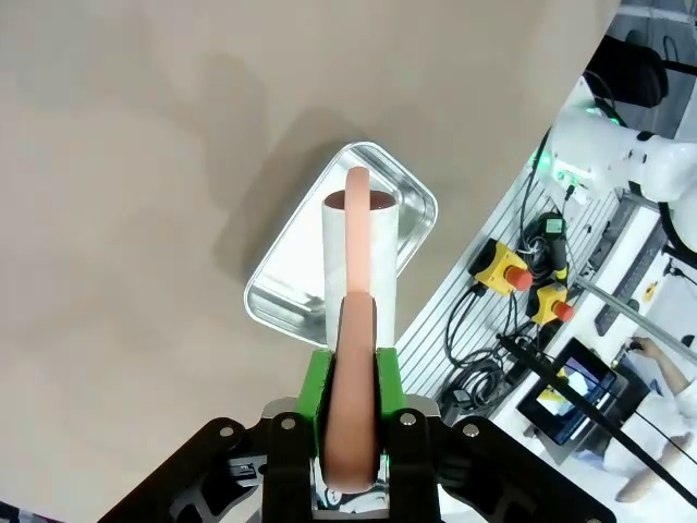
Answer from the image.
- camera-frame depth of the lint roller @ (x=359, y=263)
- ~18.9 centimeters
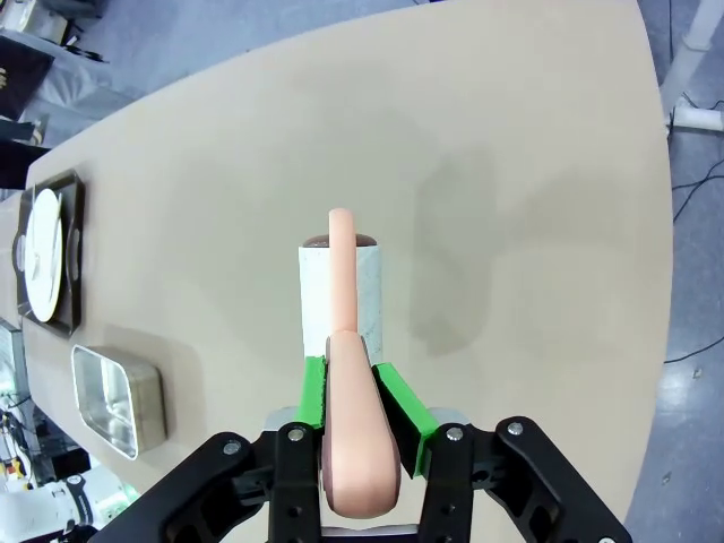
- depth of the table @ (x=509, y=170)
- ~28.0 centimeters
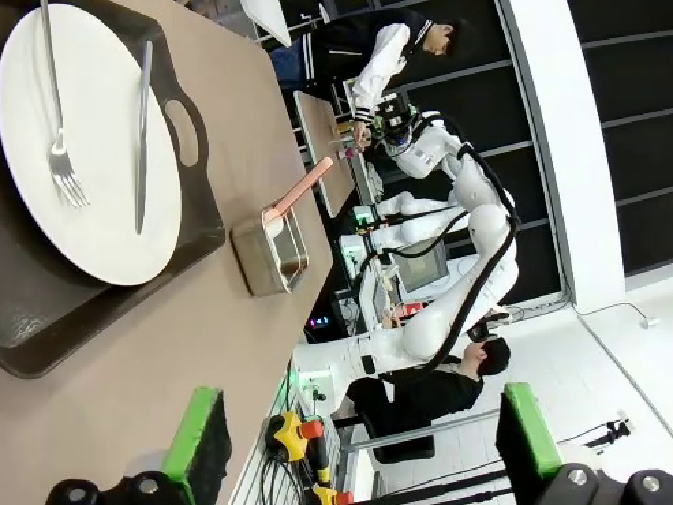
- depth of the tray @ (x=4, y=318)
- ~26.5 centimeters
